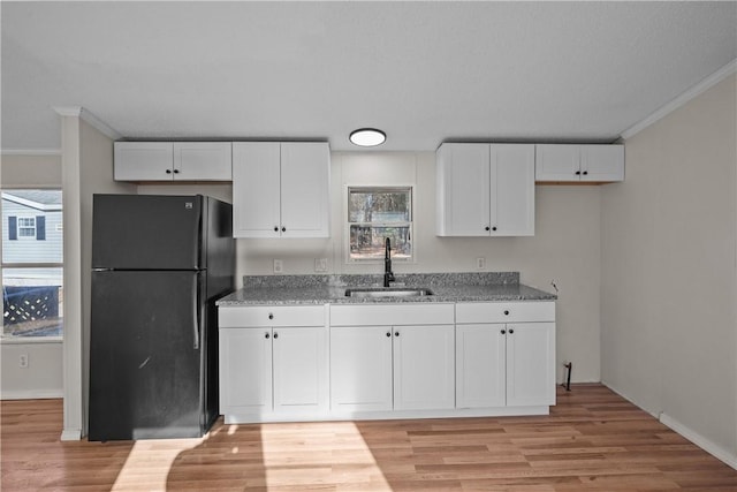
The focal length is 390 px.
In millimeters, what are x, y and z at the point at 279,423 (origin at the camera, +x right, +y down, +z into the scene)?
(-652, 1296, 2879)

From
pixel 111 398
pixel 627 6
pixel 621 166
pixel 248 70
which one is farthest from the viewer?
pixel 621 166

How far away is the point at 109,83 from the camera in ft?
7.54

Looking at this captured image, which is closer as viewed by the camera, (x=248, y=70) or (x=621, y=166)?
(x=248, y=70)

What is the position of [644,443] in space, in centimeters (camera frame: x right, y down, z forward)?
(179, 128, 255)

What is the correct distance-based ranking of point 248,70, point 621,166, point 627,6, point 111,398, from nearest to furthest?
point 627,6
point 248,70
point 111,398
point 621,166

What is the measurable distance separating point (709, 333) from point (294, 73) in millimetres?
2930

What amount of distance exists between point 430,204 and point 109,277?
254 centimetres

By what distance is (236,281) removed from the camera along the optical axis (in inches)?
138

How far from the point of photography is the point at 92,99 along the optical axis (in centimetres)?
249

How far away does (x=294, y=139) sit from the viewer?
10.6 feet

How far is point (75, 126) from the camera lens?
262 centimetres

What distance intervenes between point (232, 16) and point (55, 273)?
315cm

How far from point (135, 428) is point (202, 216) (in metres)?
1.46

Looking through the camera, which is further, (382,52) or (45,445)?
(45,445)

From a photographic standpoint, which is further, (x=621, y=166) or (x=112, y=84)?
(x=621, y=166)

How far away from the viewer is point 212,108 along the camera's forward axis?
105 inches

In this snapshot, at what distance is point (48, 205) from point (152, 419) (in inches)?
90.3

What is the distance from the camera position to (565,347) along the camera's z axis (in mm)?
3615

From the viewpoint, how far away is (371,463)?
92.6 inches

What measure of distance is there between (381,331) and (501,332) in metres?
0.88

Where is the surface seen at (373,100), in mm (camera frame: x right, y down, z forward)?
(34, -945, 2566)

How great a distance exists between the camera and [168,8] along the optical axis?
1.68 metres
